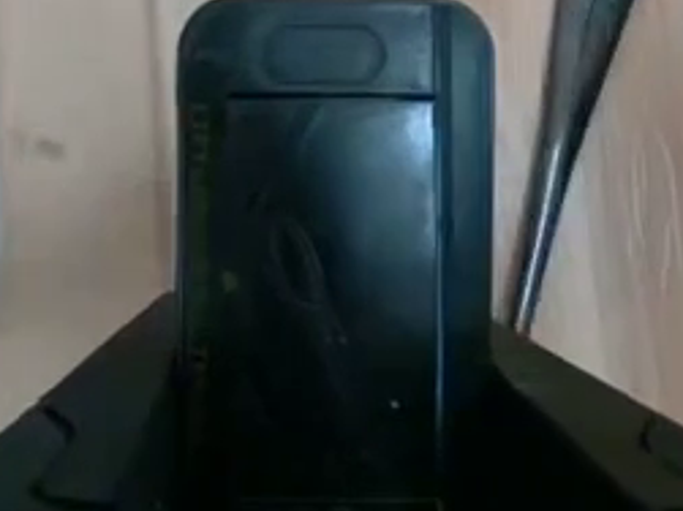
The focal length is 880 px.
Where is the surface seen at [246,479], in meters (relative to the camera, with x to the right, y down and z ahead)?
(-0.009, 0.021, 0.084)

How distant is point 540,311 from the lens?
19.3 cm

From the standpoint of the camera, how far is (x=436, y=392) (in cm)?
8.5

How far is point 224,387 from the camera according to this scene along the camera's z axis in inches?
3.29

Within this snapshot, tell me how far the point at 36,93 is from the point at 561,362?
0.133 metres

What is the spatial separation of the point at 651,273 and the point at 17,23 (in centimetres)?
14.5

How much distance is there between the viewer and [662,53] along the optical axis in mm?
197

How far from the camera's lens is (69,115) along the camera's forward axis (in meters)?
0.181

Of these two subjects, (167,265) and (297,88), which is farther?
(167,265)

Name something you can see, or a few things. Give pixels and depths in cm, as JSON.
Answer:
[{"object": "small packet", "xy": [336, 324], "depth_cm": 8.4}]

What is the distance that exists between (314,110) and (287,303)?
18 millimetres

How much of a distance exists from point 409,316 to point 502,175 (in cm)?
11.3

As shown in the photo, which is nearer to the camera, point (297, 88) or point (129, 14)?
point (297, 88)

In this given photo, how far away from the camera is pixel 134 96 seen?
18.2 centimetres

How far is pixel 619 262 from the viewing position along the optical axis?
0.196m

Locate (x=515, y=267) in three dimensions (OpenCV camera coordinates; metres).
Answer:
(0.036, 0.002, 0.192)

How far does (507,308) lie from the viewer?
192 mm

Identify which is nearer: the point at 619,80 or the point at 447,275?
the point at 447,275
